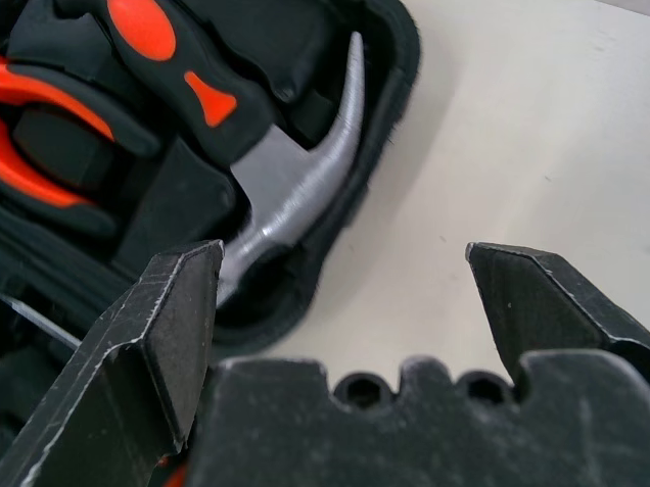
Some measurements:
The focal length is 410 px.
Query: how far away is pixel <525, 105> from the camera in this shot
a) 25.8 cm b) 69.0 cm c) 42.2 cm d) 15.8 cm
Result: d)
Query: How far would I have to move to get from pixel <218, 125> to pixel <21, 342> in a straight line?
a) 5.8 cm b) 2.7 cm c) 12.5 cm
Result: c)
Query: How far are pixel <26, 118> and pixel <383, 122> from each other?
a) 15.0 cm b) 9.1 cm
Result: a)
Query: I'd like the distance from the camera to pixel <382, 334>.
a) 8.0 cm b) 4.1 cm c) 2.1 cm d) 15.5 cm
Result: d)
Query: How far does the camera sit from pixel <218, 125>?
a) 14.9 cm b) 29.7 cm
Result: a)
